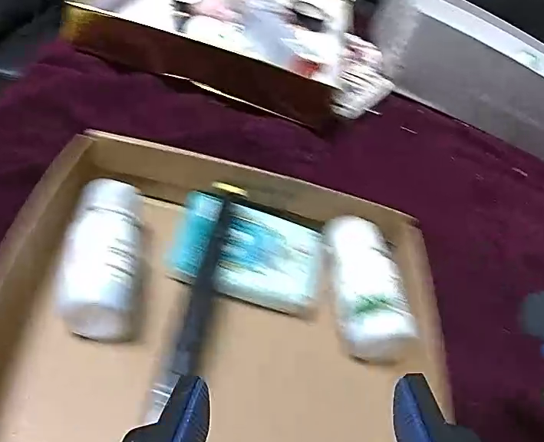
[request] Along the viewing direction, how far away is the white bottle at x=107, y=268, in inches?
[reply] 7.8 in.
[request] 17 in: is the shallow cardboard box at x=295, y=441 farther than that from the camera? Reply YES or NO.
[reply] NO.
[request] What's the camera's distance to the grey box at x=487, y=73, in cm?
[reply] 43.2 cm.
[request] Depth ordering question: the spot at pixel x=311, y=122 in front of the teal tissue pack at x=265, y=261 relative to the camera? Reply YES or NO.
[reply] NO.
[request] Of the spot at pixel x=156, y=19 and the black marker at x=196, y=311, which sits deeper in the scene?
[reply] The spot at pixel x=156, y=19.
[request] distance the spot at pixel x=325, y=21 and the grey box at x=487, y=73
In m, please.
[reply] 0.196 m.
